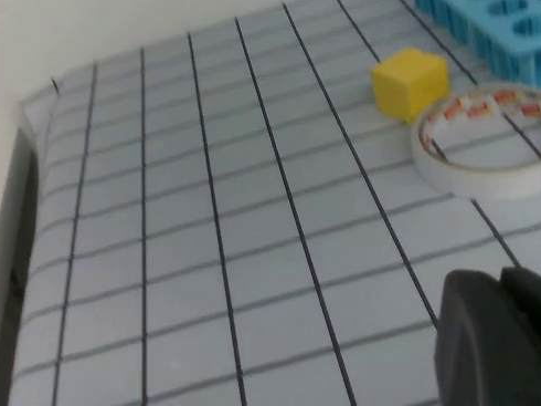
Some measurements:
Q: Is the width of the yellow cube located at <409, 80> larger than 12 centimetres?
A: Nope.
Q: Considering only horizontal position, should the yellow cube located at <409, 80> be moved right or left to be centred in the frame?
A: Left.
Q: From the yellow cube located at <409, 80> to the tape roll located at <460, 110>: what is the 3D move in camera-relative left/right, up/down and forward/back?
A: Right by 3.6 centimetres, down by 1.9 centimetres, forward by 0.7 centimetres.
